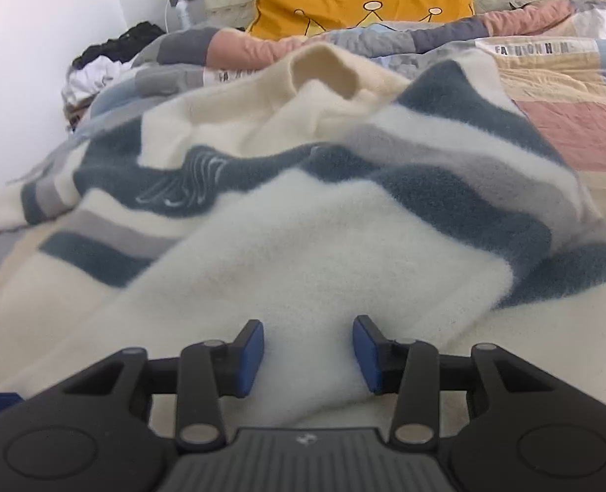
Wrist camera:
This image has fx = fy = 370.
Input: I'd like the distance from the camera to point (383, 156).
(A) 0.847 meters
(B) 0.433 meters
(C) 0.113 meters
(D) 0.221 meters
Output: (D)
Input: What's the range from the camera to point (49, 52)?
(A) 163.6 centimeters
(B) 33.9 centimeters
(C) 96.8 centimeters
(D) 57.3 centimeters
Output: (C)
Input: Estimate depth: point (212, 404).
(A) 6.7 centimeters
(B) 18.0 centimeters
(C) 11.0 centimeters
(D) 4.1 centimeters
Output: (A)
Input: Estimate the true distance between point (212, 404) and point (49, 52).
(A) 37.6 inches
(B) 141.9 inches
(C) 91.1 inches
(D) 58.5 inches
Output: (D)
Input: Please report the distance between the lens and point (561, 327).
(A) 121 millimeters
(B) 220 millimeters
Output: (A)
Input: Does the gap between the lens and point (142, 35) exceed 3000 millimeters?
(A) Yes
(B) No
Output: (B)
